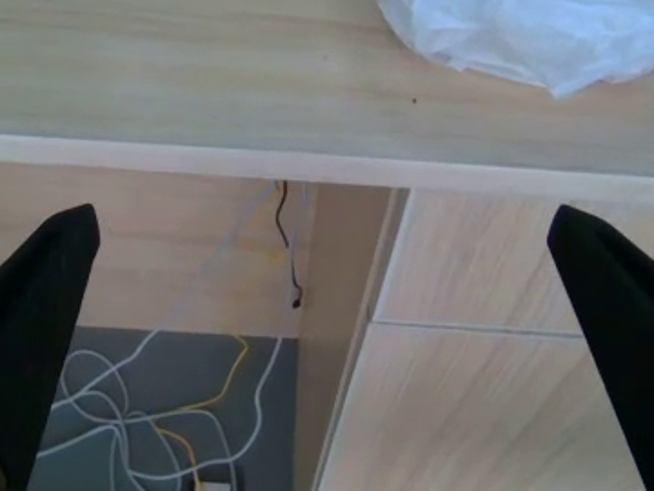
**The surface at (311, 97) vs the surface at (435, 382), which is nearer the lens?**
the surface at (311, 97)

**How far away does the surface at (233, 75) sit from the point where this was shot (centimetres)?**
Its depth is about 36.1 cm.

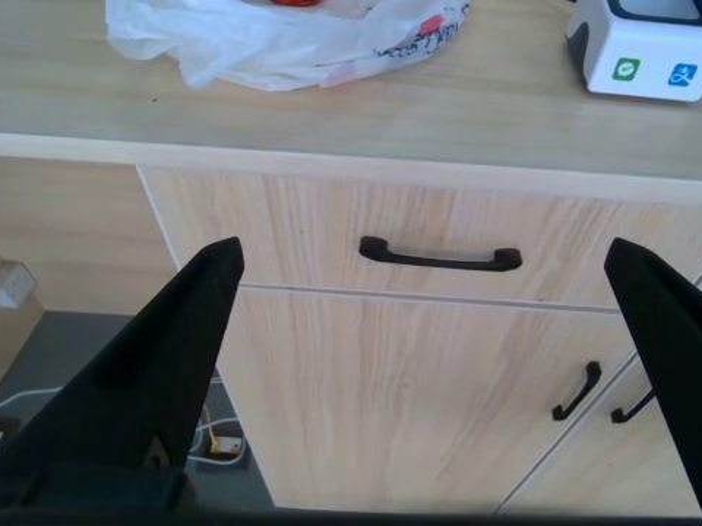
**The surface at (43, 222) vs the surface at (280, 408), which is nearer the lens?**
the surface at (280, 408)

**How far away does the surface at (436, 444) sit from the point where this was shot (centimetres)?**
Its depth is about 70.9 cm.

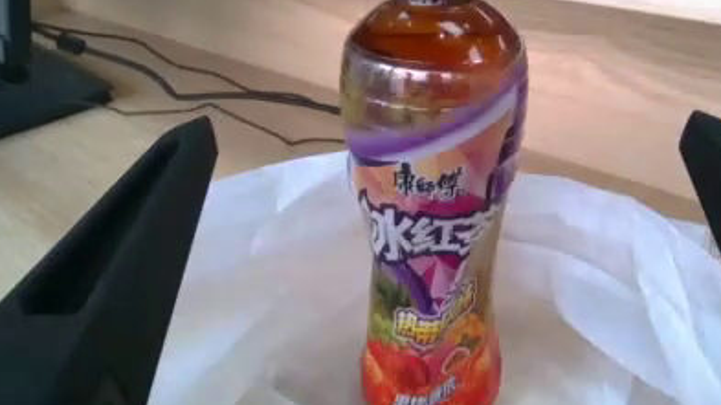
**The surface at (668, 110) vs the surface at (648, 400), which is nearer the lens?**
the surface at (648, 400)

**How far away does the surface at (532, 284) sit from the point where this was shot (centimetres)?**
Its depth is about 28.0 cm.

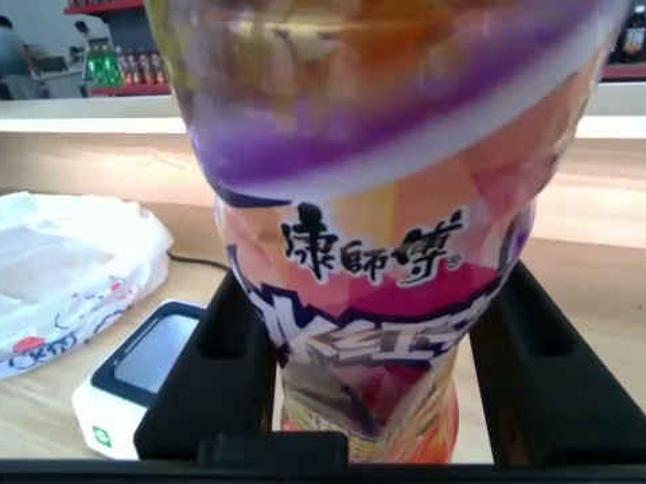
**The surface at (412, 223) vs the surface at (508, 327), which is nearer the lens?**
the surface at (412, 223)

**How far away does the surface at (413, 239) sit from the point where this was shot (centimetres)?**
Its depth is about 6.2 cm.

